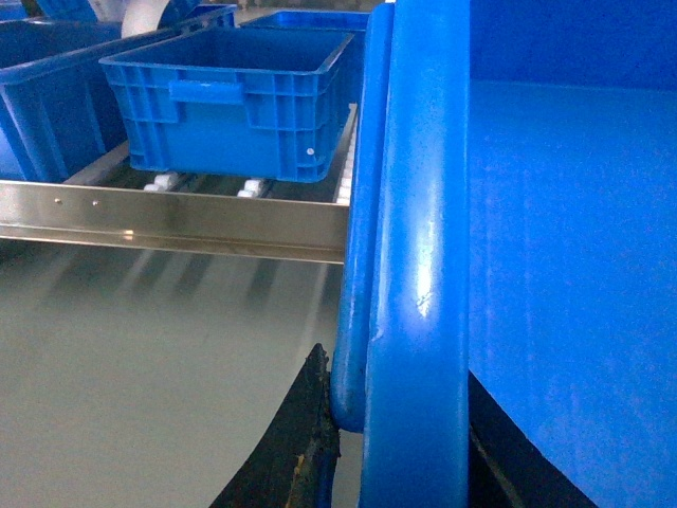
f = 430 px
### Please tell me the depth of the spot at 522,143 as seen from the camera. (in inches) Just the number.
10.4

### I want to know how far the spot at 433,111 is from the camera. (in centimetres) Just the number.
8.2

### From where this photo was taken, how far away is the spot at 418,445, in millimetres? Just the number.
65

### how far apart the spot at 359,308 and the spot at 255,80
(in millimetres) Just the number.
565

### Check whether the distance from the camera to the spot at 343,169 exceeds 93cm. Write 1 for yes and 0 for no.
0

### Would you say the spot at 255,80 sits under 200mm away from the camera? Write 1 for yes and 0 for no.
0

